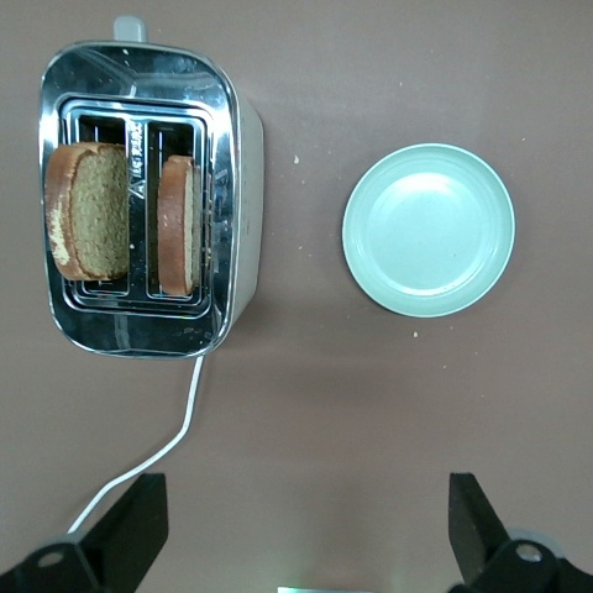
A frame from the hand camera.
> I need the mint-green plate located at (428, 231) at the bread slice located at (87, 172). Do I move it left or right in the picture? Return JSON.
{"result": "left"}
> Is the gripper opening of 3.5 inches too narrow to fit around the mint-green plate located at (428, 231)? Return JSON.
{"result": true}
> i need to know: does the mint-green plate located at (428, 231) go farther from the camera or closer to the camera when it's moved to the bread slice? Return JSON.
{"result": "closer"}
